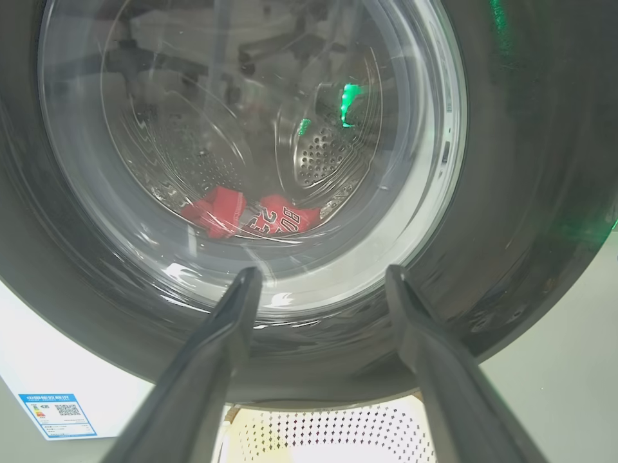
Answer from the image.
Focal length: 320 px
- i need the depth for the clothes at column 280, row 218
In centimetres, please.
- 40.0 centimetres.
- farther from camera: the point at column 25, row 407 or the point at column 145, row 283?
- The point at column 25, row 407.
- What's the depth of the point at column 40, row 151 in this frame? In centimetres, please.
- 26.6 centimetres.
